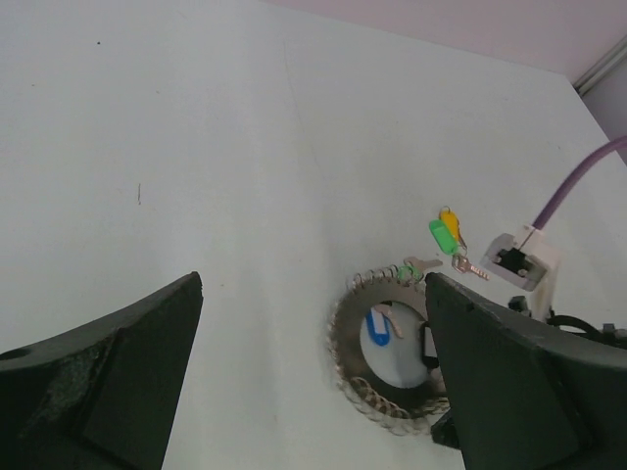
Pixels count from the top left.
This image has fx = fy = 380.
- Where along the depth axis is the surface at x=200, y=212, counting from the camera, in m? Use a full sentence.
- Along the camera's viewing axis, the surface at x=200, y=212 is 0.374 m out.
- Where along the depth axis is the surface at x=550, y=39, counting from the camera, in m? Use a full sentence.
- Along the camera's viewing axis, the surface at x=550, y=39 is 0.759 m out.
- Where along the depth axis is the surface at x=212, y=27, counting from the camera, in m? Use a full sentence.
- Along the camera's viewing axis, the surface at x=212, y=27 is 0.522 m out.
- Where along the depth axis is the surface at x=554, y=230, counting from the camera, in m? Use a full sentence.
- Along the camera's viewing axis, the surface at x=554, y=230 is 0.553 m out.
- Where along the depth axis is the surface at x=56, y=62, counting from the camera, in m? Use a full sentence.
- Along the camera's viewing axis, the surface at x=56, y=62 is 0.409 m out.
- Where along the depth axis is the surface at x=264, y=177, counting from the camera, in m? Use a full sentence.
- Along the camera's viewing axis, the surface at x=264, y=177 is 0.422 m out.
